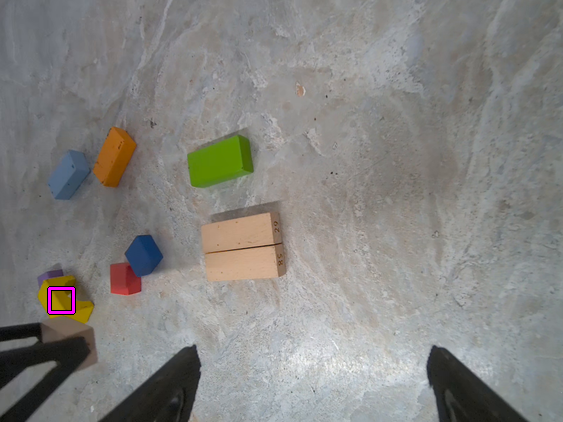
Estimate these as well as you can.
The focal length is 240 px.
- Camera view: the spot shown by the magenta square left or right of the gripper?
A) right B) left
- B
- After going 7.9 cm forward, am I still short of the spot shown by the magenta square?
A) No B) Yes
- B
